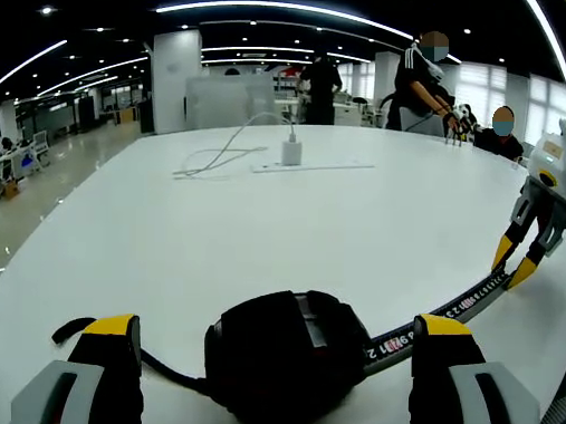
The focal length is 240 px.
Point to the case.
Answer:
[285,367]

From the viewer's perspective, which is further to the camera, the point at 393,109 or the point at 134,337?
the point at 393,109

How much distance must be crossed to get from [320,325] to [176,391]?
4.72 inches

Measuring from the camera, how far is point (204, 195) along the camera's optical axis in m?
0.382

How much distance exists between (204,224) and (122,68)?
6245mm

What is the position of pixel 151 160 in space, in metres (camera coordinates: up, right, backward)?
(0.147, -0.374, -0.586)

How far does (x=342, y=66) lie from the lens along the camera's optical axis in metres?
5.112

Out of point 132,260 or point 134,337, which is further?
point 132,260

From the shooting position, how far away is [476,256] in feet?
0.797

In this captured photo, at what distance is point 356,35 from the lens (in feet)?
12.814

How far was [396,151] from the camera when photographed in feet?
2.409

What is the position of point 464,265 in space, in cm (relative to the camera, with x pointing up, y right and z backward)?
(-6.8, 23.2, -23.1)

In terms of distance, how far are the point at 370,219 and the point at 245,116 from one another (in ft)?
3.131

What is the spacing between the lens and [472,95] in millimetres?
3622

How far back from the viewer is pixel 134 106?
419.3 cm

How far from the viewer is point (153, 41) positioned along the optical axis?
326.1cm

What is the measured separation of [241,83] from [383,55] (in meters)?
5.787
